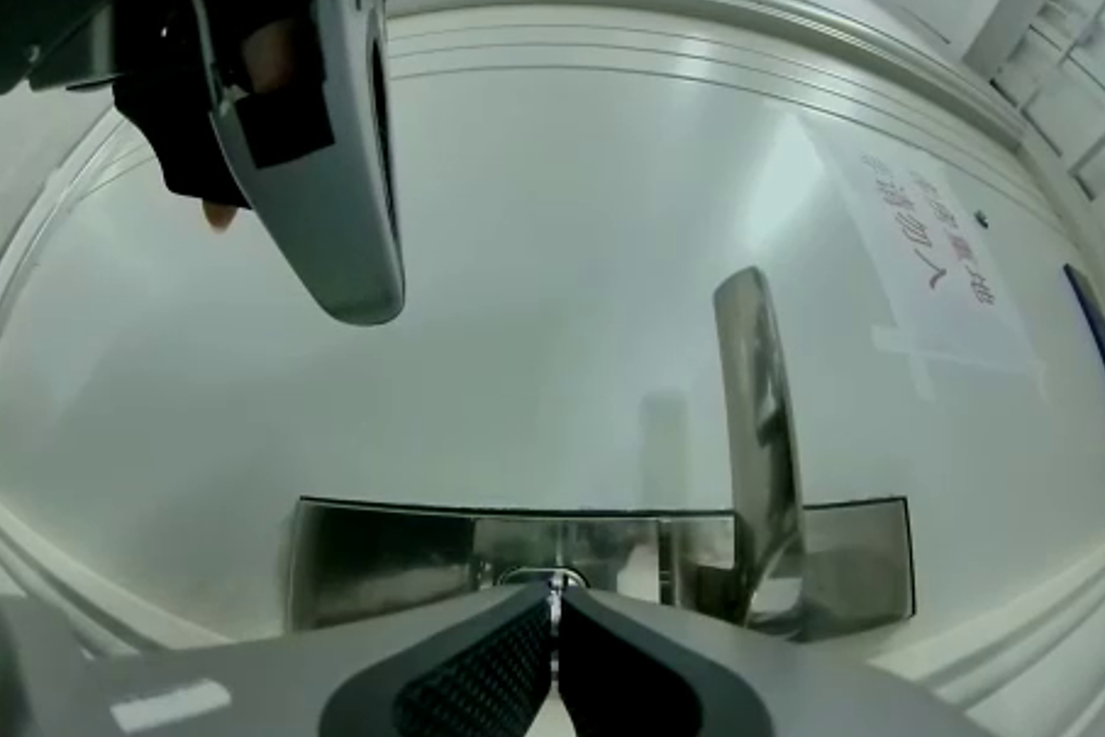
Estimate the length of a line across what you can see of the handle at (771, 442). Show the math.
Physical span ~ 2.1 cm
Endpoints: (731, 444), (795, 441)
Span in the image = sqrt((795 - 731)**2 + (444 - 441)**2) = 64 px
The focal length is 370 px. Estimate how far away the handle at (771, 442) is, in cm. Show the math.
Depth = focal length * physical span / span in the image = 370 * 2.1 / 64 = 12.1 cm
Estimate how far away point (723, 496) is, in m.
0.171
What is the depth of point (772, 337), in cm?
12.0
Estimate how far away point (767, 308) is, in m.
0.124
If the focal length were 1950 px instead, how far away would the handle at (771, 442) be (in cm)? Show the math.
Depth = focal length * physical span / span in the image = 1950 * 2.1 / 64 = 64.0 cm
